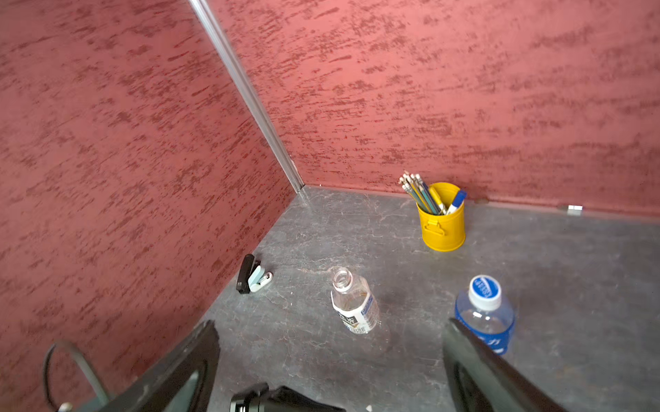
Question: Range to the blue-and-white cap at (x=484, y=290)? Reply in plain English.
Answer: The blue-and-white cap at (x=484, y=290) has a depth from the camera of 10.5 inches.

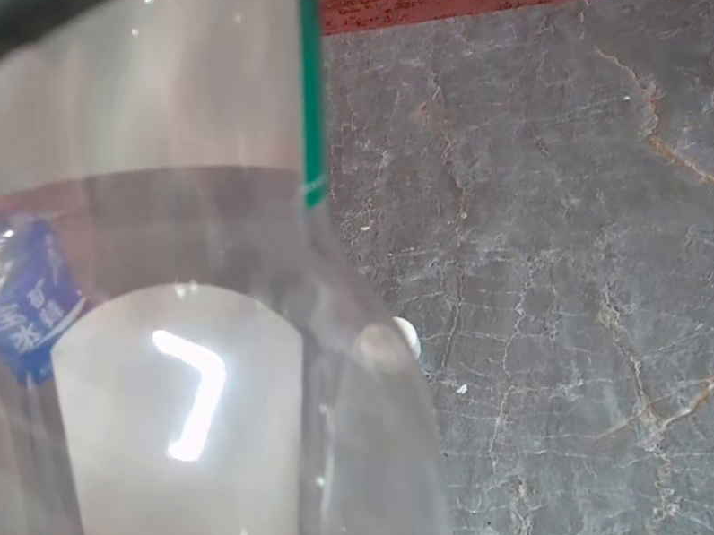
Question: Range to pixel (x=710, y=529)? Reply in plain English.
Answer: Pixel (x=710, y=529) has a depth from the camera of 11.9 inches.

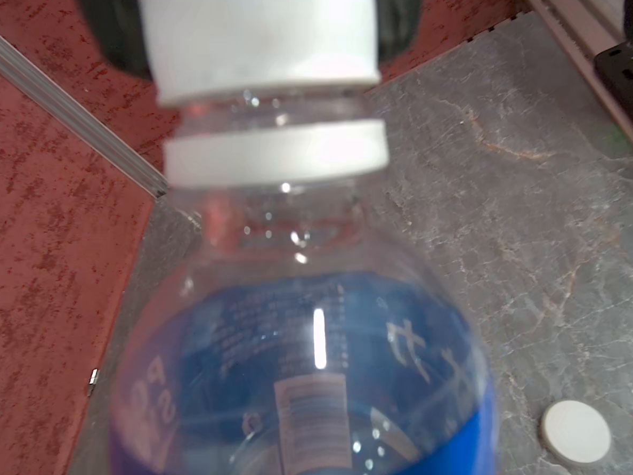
Question: Range to pixel (x=485, y=290)? Reply in plain English.
Answer: Pixel (x=485, y=290) has a depth from the camera of 12.7 inches.

